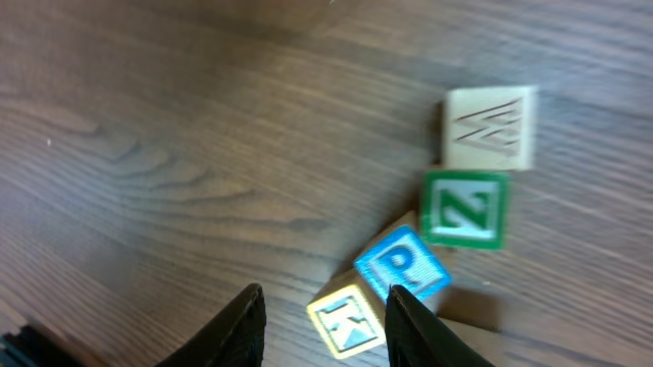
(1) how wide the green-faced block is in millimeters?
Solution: About 30 millimeters.
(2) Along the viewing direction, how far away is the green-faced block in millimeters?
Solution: About 125 millimeters.
